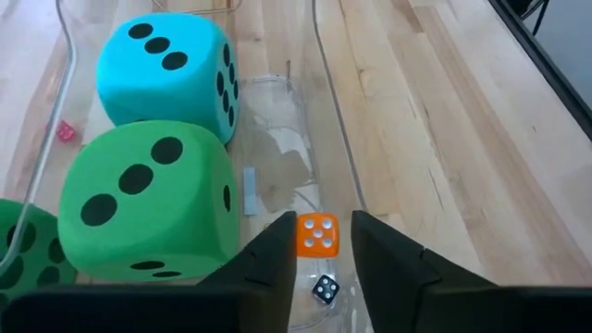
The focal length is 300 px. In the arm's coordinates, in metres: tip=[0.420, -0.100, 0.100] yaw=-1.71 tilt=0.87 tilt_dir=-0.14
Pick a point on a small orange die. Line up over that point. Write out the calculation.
Small orange die: pixel (317, 234)
Spot straight below the gripper: (326, 221)
Gap right in the image ≈ -0.003 m
Gap up in the image ≈ -0.006 m
Image right, in the arm's axes = (cos(yaw), sin(yaw)) = (cos(-1.71), sin(-1.71)) = (-0.139, -0.990)
Image up, in the arm's axes = (-sin(yaw), cos(yaw)) = (0.990, -0.139)
Move = gap right × image right + gap up × image up = -0.003 × (-0.139, -0.990) + (-0.006) × (0.990, -0.139) = (-0.006, 0.004) m
Goal = tip + move = (0.420, -0.100) + (-0.006, 0.004) = (0.414, -0.096) m
Length of the move = √((-0.006)² + 0.004²) = 0.007 m
Already lined up (within 0.02 m)? 0.007 < 0.02, so yes
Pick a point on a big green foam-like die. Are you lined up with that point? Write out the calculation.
Big green foam-like die: pixel (139, 208)
Spot straight below the gripper: (326, 221)
Gap right in the image ≈ -0.087 m
Gap up in the image ≈ 0.017 m
Image right, in the arm's axes = (cos(yaw), sin(yaw)) = (cos(-1.71), sin(-1.71)) = (-0.139, -0.990)
Image up, in the arm's axes = (-sin(yaw), cos(yaw)) = (0.990, -0.139)
Move = gap right × image right + gap up × image up = -0.087 × (-0.139, -0.990) + 0.017 × (0.990, -0.139) = (0.029, 0.084) m
Goal = tip + move = (0.420, -0.100) + (0.029, 0.084) = (0.449, -0.016) m
Length of the move = √(0.029² + 0.084²) = 0.089 m
Lined up (within 0.02 m)? 0.089 ≥ 0.02, so no
